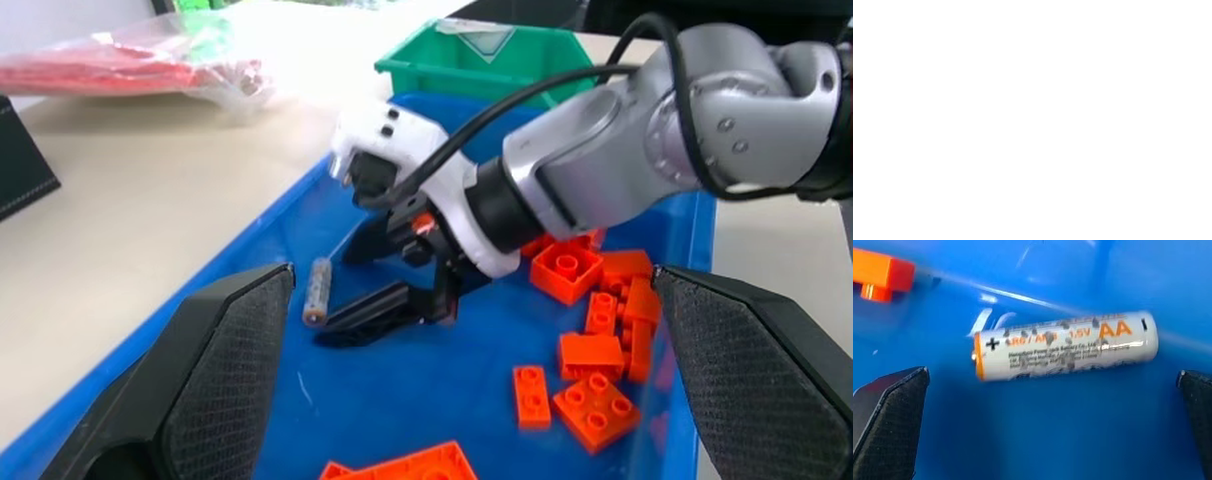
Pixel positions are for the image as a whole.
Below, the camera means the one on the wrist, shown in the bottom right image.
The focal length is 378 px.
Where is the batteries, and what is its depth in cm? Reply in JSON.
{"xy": [1064, 346], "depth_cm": 9.7}
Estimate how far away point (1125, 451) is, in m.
0.10
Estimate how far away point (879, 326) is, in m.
0.12
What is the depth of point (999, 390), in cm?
10.6
